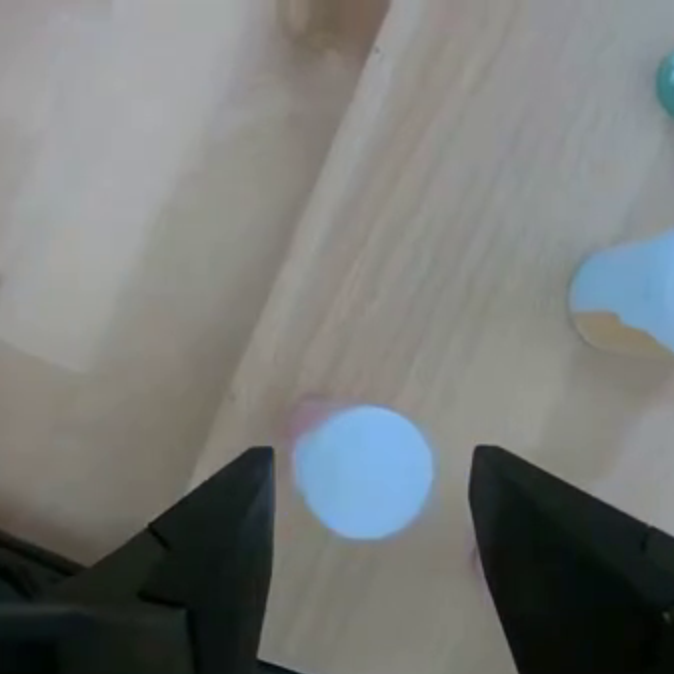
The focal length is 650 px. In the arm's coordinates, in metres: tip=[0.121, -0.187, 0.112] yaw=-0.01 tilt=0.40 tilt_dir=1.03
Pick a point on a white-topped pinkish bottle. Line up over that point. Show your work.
White-topped pinkish bottle: pixel (361, 475)
Spot straight below the gripper: (344, 464)
Gap right in the image ≈ 0.003 m
Gap up in the image ≈ -0.003 m
Image right, in the arm's axes = (cos(yaw), sin(yaw)) = (cos(-0.01), sin(-0.01)) = (1.000, -0.010)
Image up, in the arm's axes = (-sin(yaw), cos(yaw)) = (0.010, 1.000)
Move = gap right · image right + gap up · image up = 0.003 · (1.000, -0.010) + (-0.003) · (0.010, 1.000) = (0.003, -0.003) m
Target = tip + move = (0.121, -0.187) + (0.003, -0.003) = (0.124, -0.190) m
Distance to move = √(0.003² + (-0.003)²) = 0.004 m
Already lined up (within 0.02 m)? 0.004 < 0.02, so yes
